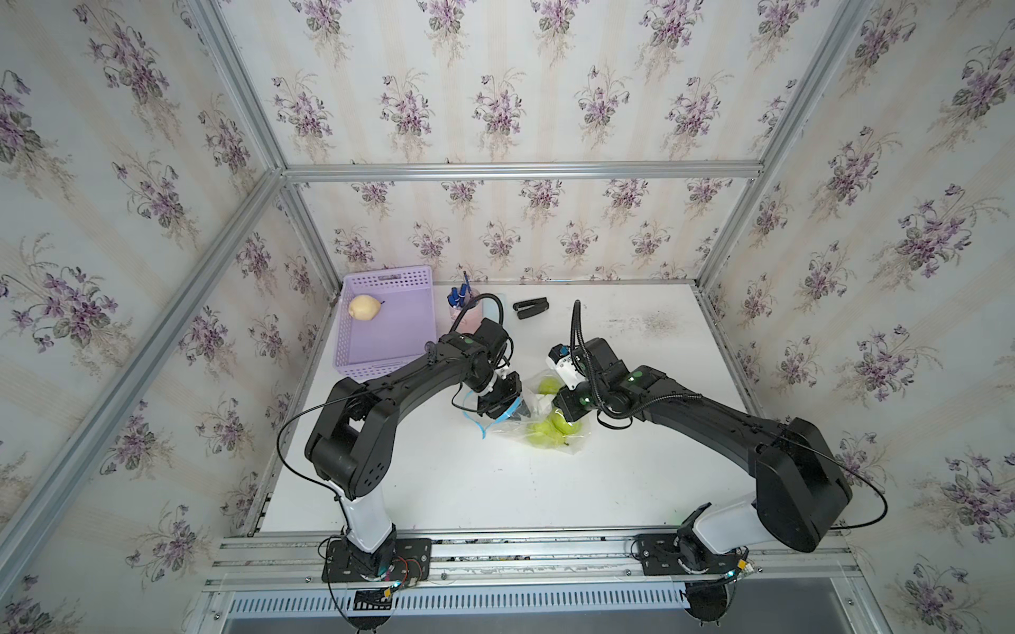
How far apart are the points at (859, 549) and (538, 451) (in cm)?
63.8
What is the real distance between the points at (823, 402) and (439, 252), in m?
1.038
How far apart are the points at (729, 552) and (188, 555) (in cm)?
93.1
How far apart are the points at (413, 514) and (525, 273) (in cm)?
74.8
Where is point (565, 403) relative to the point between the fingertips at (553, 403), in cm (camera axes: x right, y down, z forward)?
1.2, -2.4, -10.5
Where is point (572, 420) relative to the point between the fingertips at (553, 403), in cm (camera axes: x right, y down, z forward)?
2.3, 0.9, -11.0
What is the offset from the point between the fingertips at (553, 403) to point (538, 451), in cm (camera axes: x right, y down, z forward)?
-3.2, 10.9, 1.1
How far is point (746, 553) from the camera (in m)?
0.716
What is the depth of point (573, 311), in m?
0.710
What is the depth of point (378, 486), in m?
0.513
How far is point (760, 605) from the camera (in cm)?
71.6
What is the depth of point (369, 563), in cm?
62.8
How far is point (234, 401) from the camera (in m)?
0.822
